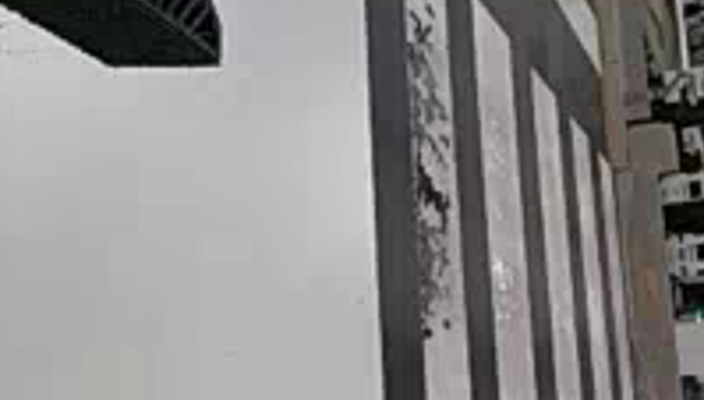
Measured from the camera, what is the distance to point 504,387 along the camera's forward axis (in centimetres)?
322.3

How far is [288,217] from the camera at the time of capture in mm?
617

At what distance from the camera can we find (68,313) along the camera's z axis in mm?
426

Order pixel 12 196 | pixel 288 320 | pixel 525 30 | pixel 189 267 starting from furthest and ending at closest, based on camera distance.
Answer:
pixel 525 30
pixel 288 320
pixel 189 267
pixel 12 196

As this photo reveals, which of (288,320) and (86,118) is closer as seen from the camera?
(86,118)

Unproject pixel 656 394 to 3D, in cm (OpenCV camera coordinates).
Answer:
(266.0, 171.0, 631.4)

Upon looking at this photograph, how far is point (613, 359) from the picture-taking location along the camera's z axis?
541.4 centimetres

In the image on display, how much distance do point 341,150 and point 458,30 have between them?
2.77 m

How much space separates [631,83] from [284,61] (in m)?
7.04

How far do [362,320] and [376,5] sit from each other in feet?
6.94

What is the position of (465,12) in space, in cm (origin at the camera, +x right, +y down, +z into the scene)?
(51.0, -83.0, 344.1)

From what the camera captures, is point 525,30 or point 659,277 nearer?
point 525,30

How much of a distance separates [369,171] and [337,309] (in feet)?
0.50

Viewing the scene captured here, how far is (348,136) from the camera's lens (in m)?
0.72

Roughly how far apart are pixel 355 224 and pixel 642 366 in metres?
6.35

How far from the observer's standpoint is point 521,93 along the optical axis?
4097 mm

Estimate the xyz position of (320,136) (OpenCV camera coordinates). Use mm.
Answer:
(-24, -53, 679)

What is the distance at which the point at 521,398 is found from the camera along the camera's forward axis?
11.129 ft

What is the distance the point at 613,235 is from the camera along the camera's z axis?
6.09m

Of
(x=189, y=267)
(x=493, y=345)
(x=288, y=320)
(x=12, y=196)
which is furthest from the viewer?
(x=493, y=345)

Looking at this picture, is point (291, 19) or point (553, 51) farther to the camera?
point (553, 51)

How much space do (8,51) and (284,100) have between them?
242 mm

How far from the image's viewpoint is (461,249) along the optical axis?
301.2 centimetres
